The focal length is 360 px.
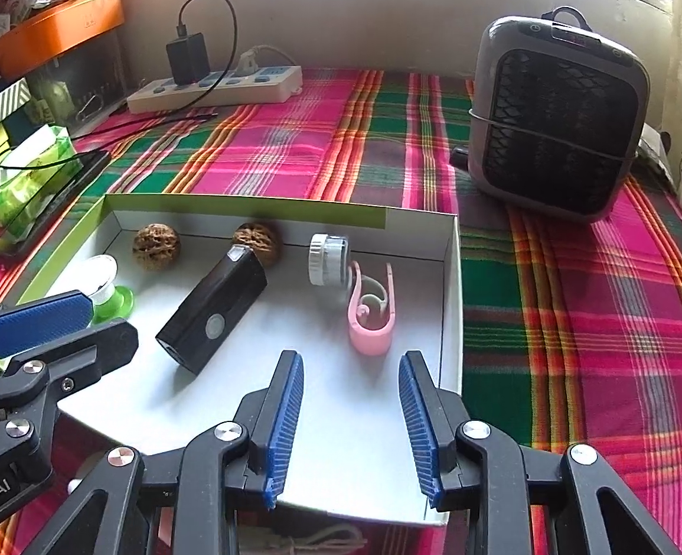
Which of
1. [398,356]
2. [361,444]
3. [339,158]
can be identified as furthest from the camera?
[339,158]

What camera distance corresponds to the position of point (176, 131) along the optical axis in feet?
1.181

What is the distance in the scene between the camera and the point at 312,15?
0.415 metres

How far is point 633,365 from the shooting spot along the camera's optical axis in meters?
0.150

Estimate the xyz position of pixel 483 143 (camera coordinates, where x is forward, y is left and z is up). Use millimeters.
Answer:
(215, -93, 88)

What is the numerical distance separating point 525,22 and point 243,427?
240mm

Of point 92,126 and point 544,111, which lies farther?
point 92,126

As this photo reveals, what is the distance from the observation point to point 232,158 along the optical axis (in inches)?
11.71

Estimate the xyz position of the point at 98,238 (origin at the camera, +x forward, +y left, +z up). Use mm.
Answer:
(219, 175, 27)

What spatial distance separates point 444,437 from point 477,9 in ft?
1.654

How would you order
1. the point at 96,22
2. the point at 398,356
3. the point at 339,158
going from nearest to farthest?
1. the point at 398,356
2. the point at 339,158
3. the point at 96,22

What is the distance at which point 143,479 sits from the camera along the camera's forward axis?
6.4 cm

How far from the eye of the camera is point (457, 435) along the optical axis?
0.076 meters

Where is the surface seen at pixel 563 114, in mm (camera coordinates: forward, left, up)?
(173, -133, 98)

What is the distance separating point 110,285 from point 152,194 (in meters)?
0.069

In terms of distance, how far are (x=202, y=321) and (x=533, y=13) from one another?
0.515 m

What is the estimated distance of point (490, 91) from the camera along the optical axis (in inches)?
7.42

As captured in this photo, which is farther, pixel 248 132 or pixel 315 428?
pixel 248 132

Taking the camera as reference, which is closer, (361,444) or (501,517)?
(501,517)

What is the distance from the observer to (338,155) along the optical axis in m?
0.292

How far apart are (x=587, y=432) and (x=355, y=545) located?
0.117 metres

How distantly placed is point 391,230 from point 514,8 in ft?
1.337

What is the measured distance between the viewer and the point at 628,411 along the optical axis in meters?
0.134
